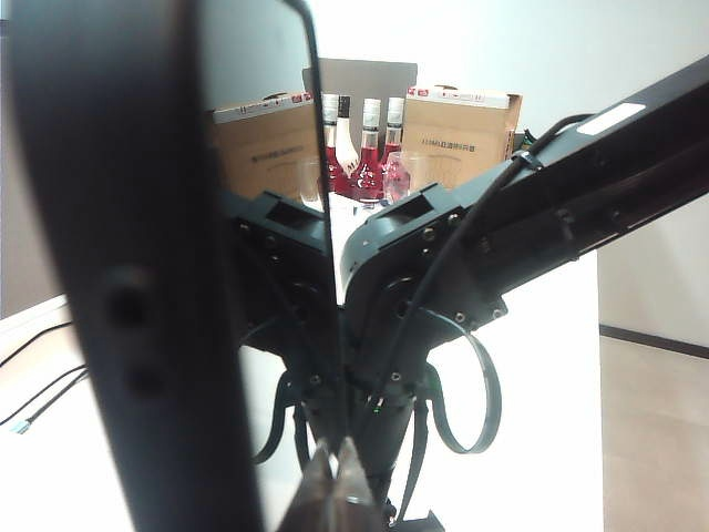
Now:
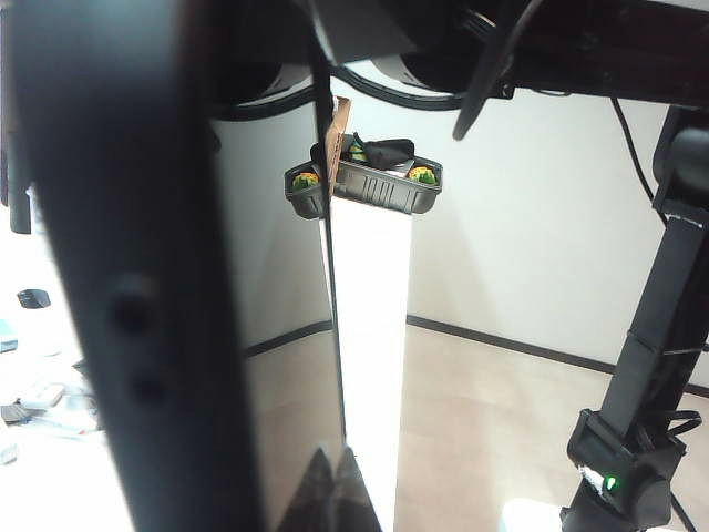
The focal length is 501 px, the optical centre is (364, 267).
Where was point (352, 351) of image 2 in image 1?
[540, 354]
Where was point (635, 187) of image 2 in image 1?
out of view
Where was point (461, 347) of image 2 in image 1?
[662, 360]
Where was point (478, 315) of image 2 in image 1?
[681, 323]
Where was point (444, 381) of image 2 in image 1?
[643, 398]
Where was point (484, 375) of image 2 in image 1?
[694, 392]
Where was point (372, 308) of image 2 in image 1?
[558, 310]
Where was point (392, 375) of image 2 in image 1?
[588, 380]
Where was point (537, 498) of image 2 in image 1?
out of view
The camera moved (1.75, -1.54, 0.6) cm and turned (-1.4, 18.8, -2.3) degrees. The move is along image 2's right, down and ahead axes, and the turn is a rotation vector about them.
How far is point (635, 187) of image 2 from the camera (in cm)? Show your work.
Same point in image 1: out of view, so can't triangulate
Estimated depth ≈ 200.3 cm
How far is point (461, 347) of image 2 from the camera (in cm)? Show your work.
Same point in image 1: (662, 360)
Lens distortion: small
Corrected for the turn = (662, 360) rotated by (1.4, -18.8, 2.3) degrees = (466, 344)
Shift in x = 466 − 461 = 5 px, too small to triangulate
Estimated depth ≈ 232.9 cm
